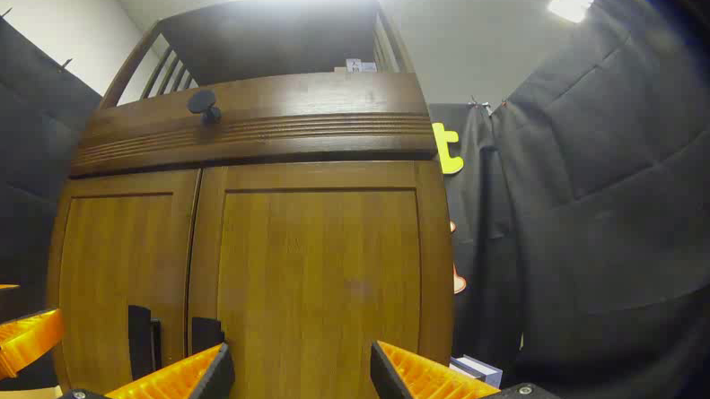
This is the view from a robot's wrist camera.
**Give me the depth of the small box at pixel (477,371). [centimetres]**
around 35.7 centimetres

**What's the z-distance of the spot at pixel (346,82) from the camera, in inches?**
around 13.5 inches

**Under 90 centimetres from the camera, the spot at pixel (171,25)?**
yes

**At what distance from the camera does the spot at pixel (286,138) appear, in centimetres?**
around 30.2 centimetres

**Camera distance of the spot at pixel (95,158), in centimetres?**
around 28.8 centimetres

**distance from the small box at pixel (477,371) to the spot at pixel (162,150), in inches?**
around 23.2 inches

